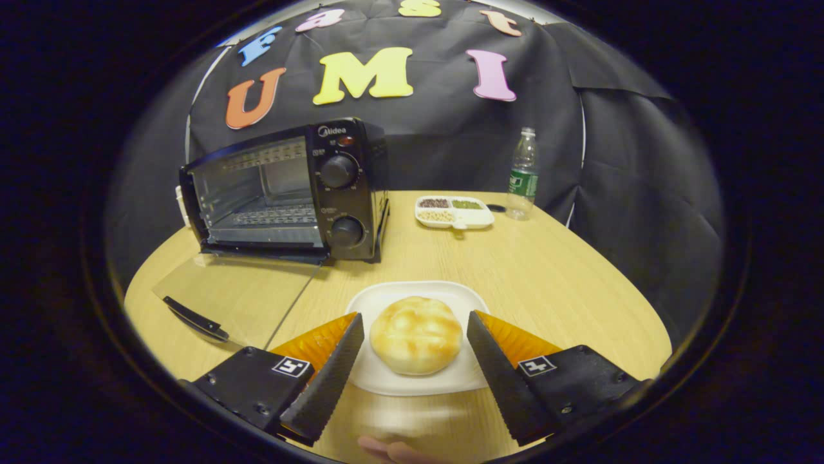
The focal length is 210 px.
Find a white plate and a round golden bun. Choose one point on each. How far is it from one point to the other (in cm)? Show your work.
White plate: pixel (470, 218), depth ≈ 38.5 cm
Round golden bun: pixel (416, 332), depth ≈ 12.6 cm
Difference across the image ≈ 15.7 cm
Depth difference = 38.5 − 12.6 = 25.9 cm
Straight-line distance = √(difference across the image² + depth difference²) = √(15.7² + 25.9²) = 30.3 cm
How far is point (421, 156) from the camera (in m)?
0.63
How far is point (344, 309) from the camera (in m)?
0.20
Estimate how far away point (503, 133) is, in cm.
60.3
